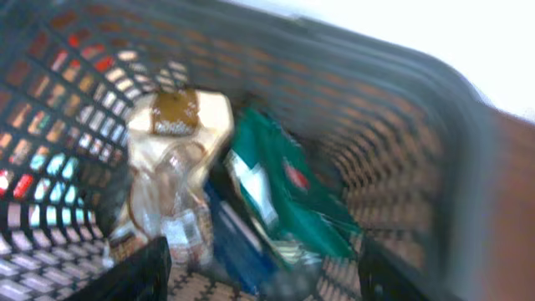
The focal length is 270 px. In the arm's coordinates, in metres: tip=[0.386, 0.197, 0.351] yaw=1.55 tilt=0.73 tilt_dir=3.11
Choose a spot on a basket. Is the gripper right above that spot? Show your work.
Basket: at (387, 118)
Where the gripper would land: (262, 238)
Gap right in the picture ≈ 0.125 m
Gap up in the picture ≈ 0.119 m
Picture right, in the arm's axes = (cos(yaw), sin(yaw)) = (cos(1.55), sin(1.55)) = (0.021, 1.000)
Picture up, in the arm's axes = (-sin(yaw), cos(yaw)) = (-1.000, 0.021)
Move = gap right × picture right + gap up × picture up = 0.125 × (0.021, 1.000) + 0.119 × (-1.000, 0.021) = (-0.116, 0.127) m
New position = tip + move = (0.386, 0.197) + (-0.116, 0.127) = (0.270, 0.324) m
Distance to move = √((-0.116)² + 0.127²) = 0.172 m
Lined up (within 0.02 m)? 0.172 ≥ 0.02, so no
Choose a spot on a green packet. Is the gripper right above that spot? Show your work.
Green packet: at (299, 213)
Where the gripper would land: (262, 238)
Gap right in the picture ≈ 0.036 m
Gap up in the picture ≈ 0.026 m
Picture right, in the arm's axes = (cos(yaw), sin(yaw)) = (cos(1.55), sin(1.55)) = (0.021, 1.000)
Picture up, in the arm's axes = (-sin(yaw), cos(yaw)) = (-1.000, 0.021)
Move = gap right × picture right + gap up × picture up = 0.036 × (0.021, 1.000) + 0.026 × (-1.000, 0.021) = (-0.025, 0.037) m
New position = tip + move = (0.386, 0.197) + (-0.025, 0.037) = (0.361, 0.234) m
Distance to move = √((-0.025)² + 0.037²) = 0.045 m
Lined up (within 0.02 m)? 0.045 ≥ 0.02, so no
